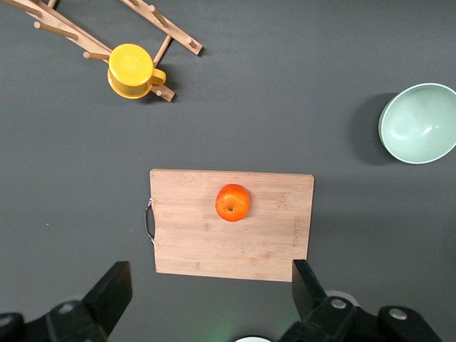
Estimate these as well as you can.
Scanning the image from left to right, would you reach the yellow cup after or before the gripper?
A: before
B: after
A: before
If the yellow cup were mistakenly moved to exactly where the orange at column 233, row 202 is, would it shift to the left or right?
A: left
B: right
B: right
